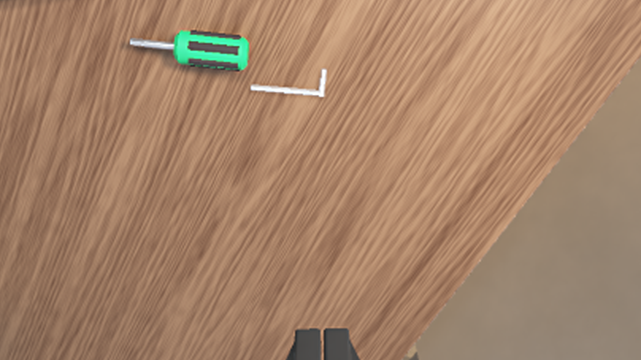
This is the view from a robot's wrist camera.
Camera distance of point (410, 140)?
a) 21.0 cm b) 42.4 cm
b
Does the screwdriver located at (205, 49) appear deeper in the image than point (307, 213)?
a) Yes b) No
b
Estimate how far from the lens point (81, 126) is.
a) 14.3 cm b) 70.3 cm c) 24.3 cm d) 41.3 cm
d
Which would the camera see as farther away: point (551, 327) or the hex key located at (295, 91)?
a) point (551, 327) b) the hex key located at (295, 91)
a
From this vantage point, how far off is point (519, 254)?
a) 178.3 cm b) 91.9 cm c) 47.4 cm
b
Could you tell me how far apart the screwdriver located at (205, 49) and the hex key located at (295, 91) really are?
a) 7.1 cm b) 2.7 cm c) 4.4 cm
a
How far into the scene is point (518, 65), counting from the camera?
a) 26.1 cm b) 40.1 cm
b
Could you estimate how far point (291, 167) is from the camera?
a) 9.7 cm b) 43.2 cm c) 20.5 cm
b
